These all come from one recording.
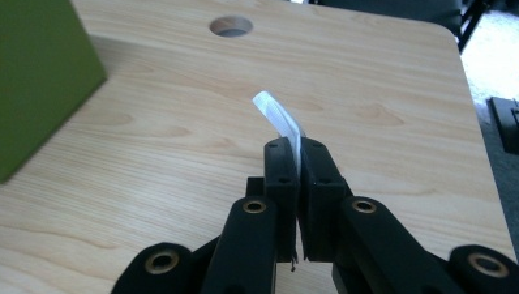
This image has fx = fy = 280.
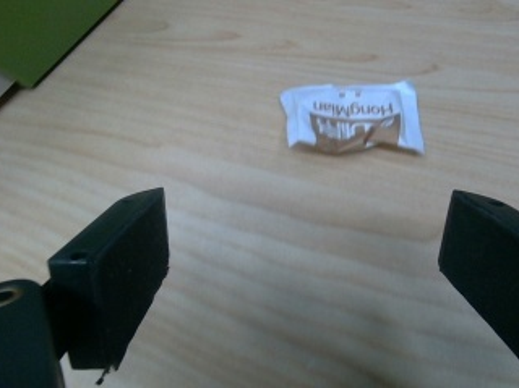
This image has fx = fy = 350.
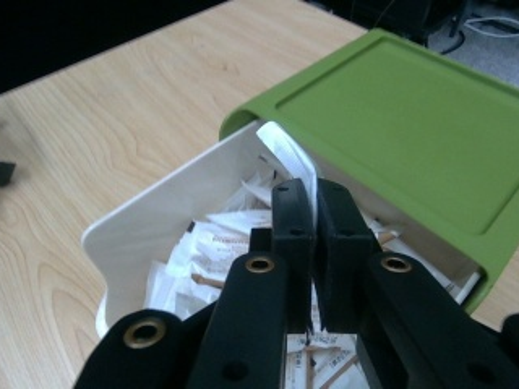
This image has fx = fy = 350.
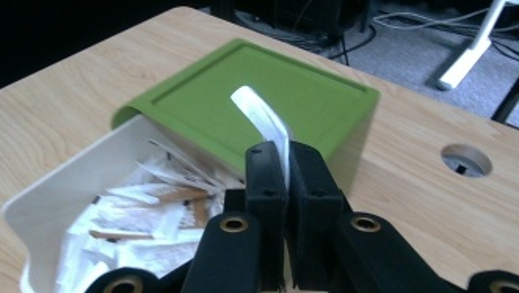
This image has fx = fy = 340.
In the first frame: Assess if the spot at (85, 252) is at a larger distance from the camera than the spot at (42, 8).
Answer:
nope
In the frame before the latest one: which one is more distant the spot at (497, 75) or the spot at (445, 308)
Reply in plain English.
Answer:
The spot at (497, 75) is deeper.
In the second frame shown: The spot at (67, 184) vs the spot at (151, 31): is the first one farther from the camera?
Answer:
nope
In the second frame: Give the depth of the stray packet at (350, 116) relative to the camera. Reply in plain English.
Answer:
Looks like 16.3 centimeters.
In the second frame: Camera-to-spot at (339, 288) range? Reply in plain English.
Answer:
About 12.6 centimeters from the camera.
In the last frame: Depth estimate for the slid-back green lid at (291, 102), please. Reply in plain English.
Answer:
Estimated at 24.6 centimeters.
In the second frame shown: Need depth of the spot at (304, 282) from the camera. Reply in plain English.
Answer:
It's 12.9 centimeters away.
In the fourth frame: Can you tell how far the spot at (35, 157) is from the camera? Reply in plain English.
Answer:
I'd estimate 37.9 centimeters.
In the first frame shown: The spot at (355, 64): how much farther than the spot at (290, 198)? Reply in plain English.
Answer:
Just about 20.0 centimeters.
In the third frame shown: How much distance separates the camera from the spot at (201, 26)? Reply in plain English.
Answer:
Maybe 50.6 centimeters.
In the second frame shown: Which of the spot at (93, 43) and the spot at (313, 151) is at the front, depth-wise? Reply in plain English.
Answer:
The closer one is the spot at (313, 151).
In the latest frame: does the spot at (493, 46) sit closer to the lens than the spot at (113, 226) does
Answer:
nope
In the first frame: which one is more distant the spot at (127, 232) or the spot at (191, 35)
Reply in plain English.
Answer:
The spot at (191, 35) is further.
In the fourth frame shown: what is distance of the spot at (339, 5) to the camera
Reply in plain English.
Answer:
Depth: 156.5 centimeters.
